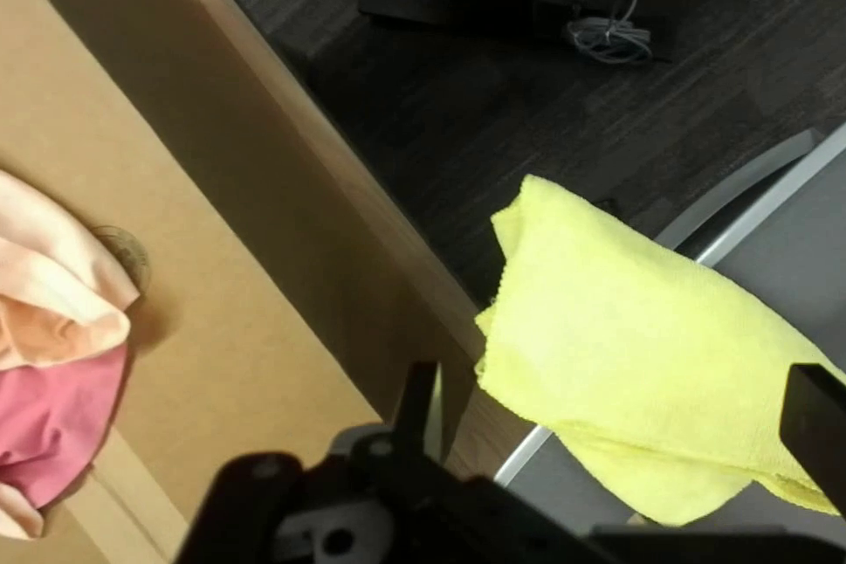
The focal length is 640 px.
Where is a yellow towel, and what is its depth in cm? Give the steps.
Pixel: (649, 354)
Opposite edges: (591, 474), (725, 277)
Span in pixels = √((725 − 591)² + (474 − 277)²) = 238 px
Real span ≈ 10.6 cm
Depth = focal length × real span / span in pixels = 640 × 10.6 / 238 = 28.5 cm
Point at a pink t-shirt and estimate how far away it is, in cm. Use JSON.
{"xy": [36, 416], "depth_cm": 39.6}
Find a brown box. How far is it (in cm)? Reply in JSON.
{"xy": [212, 285], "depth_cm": 39.2}
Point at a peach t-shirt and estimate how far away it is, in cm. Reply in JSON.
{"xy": [10, 275], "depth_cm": 36.7}
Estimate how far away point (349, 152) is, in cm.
64.1
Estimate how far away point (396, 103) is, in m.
1.361
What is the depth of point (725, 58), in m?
1.292
